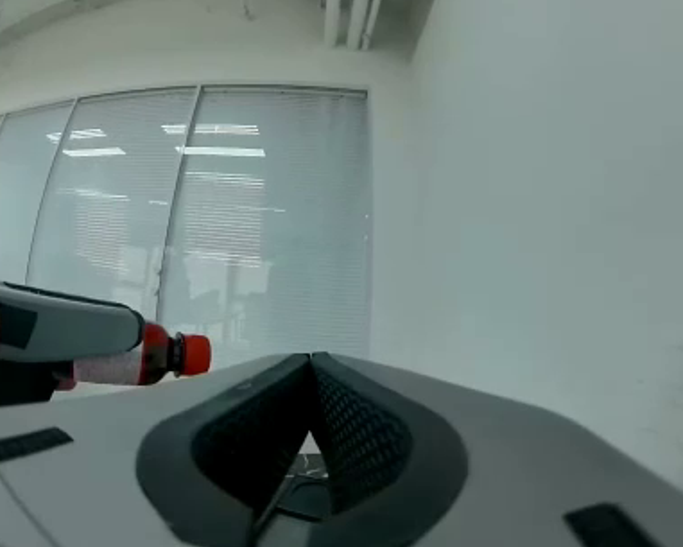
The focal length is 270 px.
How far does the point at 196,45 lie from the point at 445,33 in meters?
1.663

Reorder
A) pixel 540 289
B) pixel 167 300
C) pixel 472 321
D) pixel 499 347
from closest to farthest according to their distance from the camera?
pixel 540 289
pixel 499 347
pixel 472 321
pixel 167 300

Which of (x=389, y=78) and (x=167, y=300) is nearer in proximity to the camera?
(x=167, y=300)

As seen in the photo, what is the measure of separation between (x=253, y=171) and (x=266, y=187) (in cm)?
12.3

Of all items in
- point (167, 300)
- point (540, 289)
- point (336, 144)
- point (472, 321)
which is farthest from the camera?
point (336, 144)

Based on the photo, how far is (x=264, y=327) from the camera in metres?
1.310

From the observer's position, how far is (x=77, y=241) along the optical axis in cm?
120.3

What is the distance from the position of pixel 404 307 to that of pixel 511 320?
0.669 m

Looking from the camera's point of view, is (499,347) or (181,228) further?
(181,228)

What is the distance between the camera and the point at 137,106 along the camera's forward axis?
1.279m

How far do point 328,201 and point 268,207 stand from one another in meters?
0.323

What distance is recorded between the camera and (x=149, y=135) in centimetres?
128.4

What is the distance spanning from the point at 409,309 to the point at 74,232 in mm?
1997

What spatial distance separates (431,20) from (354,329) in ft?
5.738

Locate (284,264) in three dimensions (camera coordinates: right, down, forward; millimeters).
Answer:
(-286, -41, 1336)

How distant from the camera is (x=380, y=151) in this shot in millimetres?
1401

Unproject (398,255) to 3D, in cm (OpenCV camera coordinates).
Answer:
(29.0, -8.6, 136.4)

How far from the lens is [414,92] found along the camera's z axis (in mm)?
1409

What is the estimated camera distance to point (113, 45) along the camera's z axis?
4.060 ft

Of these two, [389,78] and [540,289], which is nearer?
[540,289]

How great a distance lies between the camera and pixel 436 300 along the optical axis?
115.5 cm

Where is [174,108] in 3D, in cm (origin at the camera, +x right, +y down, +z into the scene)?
(-105.1, -100.8, 130.8)

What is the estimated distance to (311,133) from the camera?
1.394m
